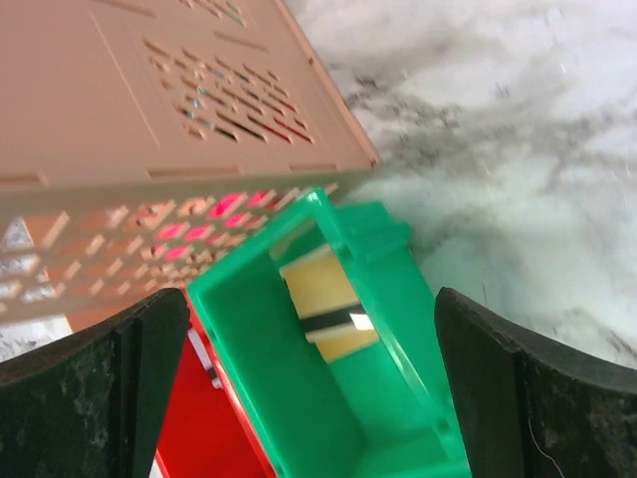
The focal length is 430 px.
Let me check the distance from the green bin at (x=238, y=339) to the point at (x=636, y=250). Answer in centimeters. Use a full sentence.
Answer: The vector from the green bin at (x=238, y=339) to the point at (x=636, y=250) has a length of 22.1 centimeters.
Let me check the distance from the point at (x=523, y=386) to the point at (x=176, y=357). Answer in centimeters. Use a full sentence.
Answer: The vector from the point at (x=523, y=386) to the point at (x=176, y=357) has a length of 10.1 centimeters.
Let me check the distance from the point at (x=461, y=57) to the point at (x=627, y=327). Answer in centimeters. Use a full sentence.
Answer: The vector from the point at (x=461, y=57) to the point at (x=627, y=327) has a length of 16.4 centimeters.
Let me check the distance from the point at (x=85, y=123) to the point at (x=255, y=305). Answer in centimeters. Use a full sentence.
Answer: The vector from the point at (x=85, y=123) to the point at (x=255, y=305) has a length of 17.1 centimeters.
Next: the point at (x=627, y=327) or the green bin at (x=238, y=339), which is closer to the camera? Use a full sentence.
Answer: Of the green bin at (x=238, y=339) and the point at (x=627, y=327), the one nearer the lens is the point at (x=627, y=327).
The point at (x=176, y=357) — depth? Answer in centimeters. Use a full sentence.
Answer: The point at (x=176, y=357) appears at a camera distance of 13.7 centimeters.
